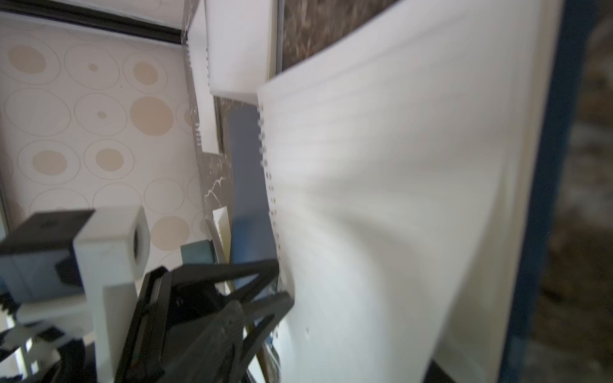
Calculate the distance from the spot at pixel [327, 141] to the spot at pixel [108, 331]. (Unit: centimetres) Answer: Close to 14.4 centimetres.
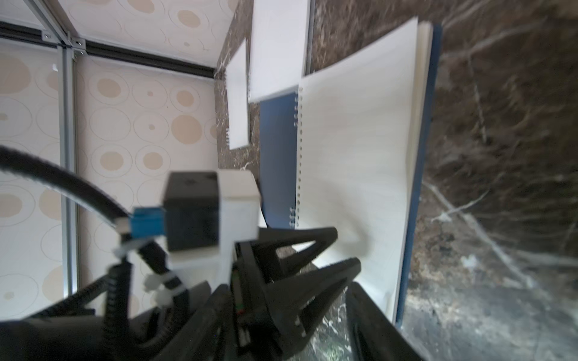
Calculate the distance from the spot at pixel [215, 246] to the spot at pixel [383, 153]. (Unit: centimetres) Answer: Close to 14.2 centimetres.
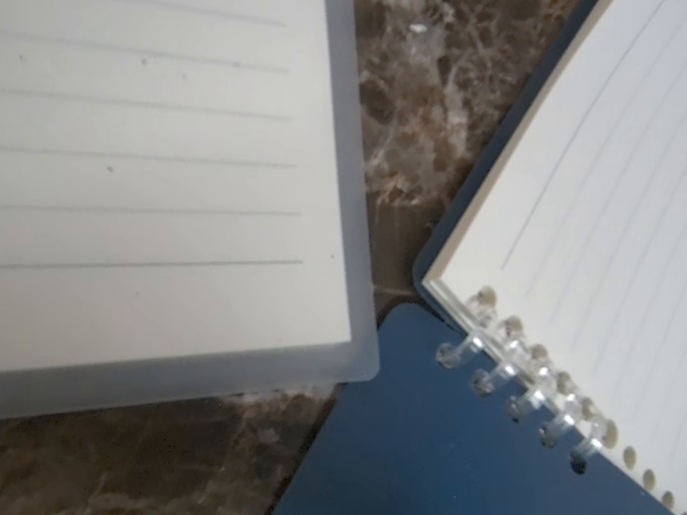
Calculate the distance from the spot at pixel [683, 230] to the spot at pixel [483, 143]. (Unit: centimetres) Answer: Close to 6.9 centimetres.
